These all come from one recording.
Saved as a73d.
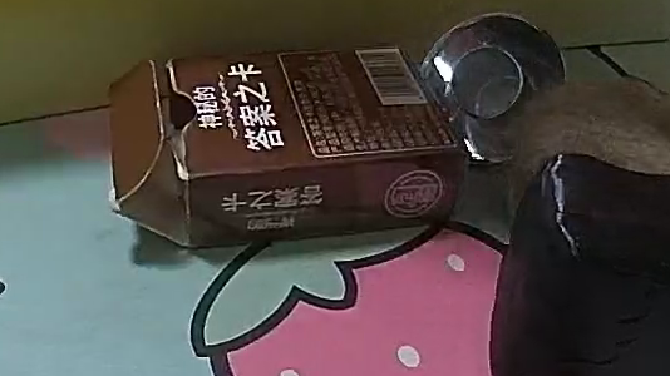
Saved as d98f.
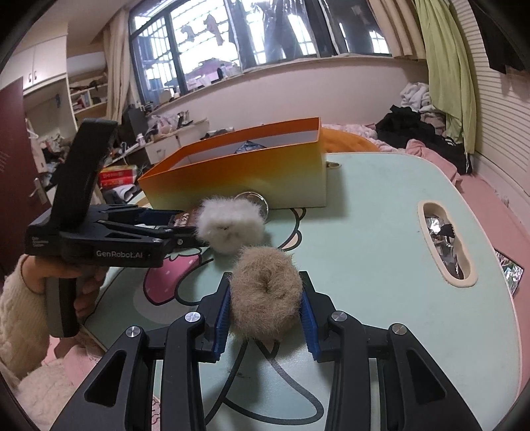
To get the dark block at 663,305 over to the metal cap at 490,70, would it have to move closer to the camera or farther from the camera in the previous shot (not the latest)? farther
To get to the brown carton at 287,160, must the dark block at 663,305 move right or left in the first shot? left
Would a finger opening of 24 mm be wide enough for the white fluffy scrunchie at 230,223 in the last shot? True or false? false
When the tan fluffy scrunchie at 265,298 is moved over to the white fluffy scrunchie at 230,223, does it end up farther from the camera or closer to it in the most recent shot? farther
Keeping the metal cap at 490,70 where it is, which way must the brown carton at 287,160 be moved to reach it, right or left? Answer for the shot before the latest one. right
